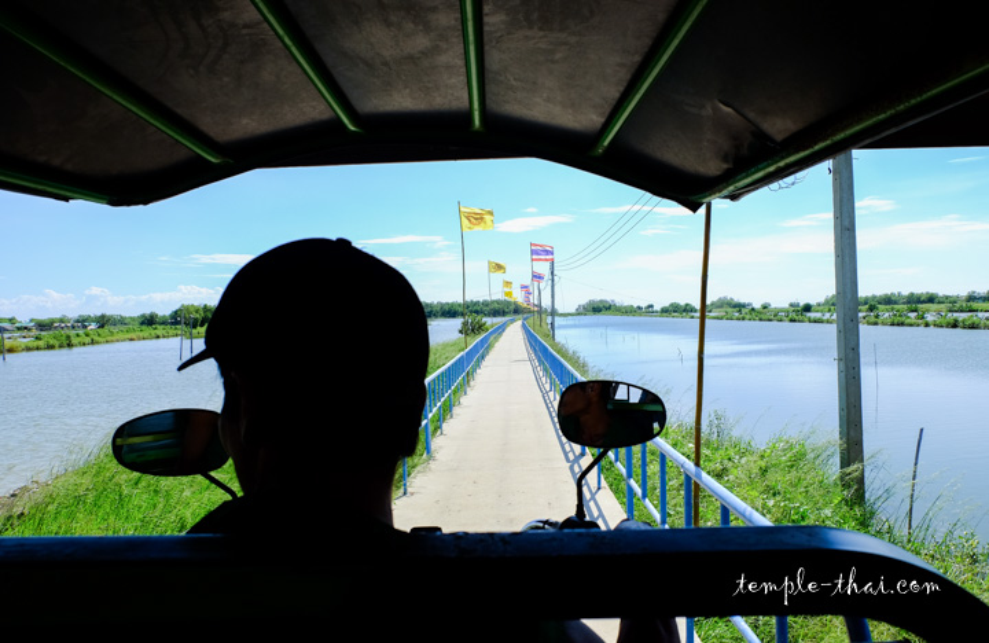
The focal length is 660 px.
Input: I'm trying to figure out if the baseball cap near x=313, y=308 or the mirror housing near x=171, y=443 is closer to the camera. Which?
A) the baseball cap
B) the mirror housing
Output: A
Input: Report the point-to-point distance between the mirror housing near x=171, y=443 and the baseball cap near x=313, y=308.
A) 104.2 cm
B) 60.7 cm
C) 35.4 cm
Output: C
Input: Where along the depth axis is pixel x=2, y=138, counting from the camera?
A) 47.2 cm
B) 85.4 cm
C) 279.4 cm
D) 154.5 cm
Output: B
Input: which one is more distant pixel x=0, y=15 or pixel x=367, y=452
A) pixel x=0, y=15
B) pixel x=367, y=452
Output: A
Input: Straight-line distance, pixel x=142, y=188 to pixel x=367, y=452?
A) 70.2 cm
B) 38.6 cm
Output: A
